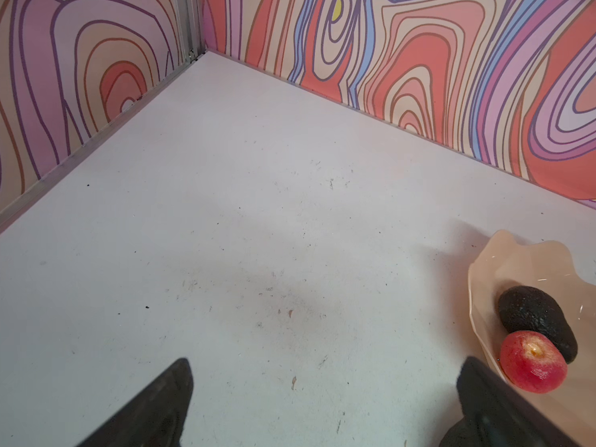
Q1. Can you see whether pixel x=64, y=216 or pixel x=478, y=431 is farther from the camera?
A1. The farther one is pixel x=64, y=216.

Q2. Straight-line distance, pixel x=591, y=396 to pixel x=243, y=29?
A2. About 75.0 cm.

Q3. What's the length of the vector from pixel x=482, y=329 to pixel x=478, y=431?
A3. roughly 29.2 cm

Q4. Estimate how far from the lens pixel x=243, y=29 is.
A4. 53.6 cm.

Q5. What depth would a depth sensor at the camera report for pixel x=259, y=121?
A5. Somewhere near 46.5 cm.

